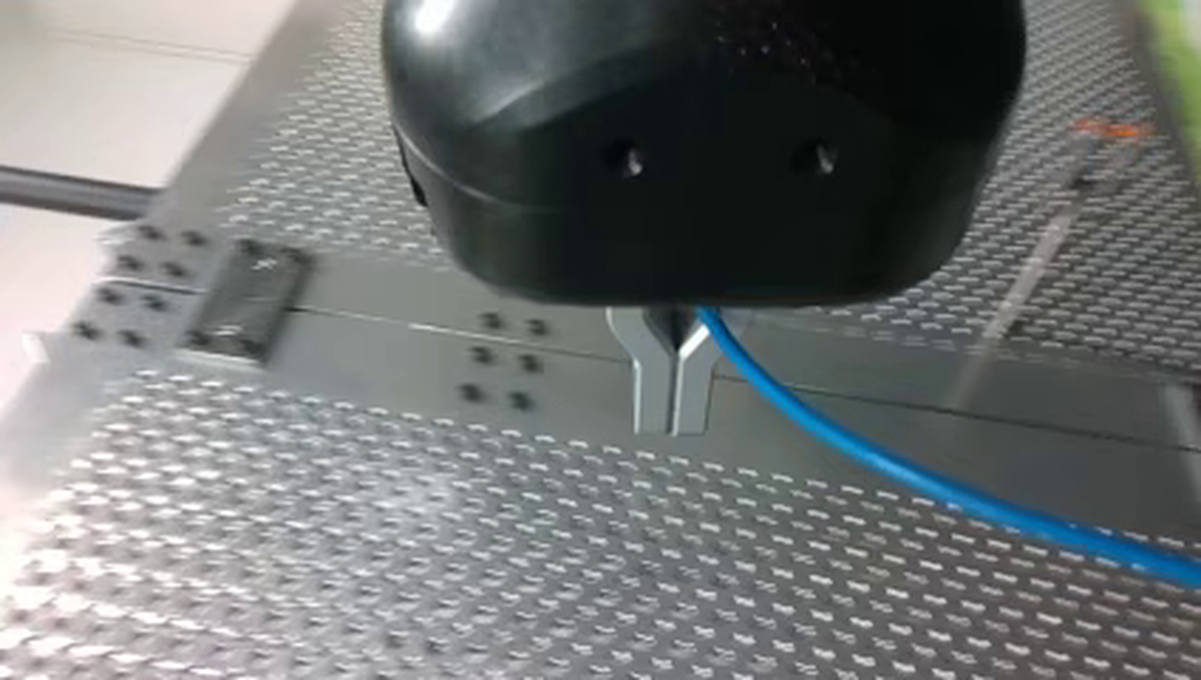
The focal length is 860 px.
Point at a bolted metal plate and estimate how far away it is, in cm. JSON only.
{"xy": [284, 534], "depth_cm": 45.8}
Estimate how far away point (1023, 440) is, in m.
0.528
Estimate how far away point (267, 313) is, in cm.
54.6
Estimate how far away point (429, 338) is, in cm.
54.8
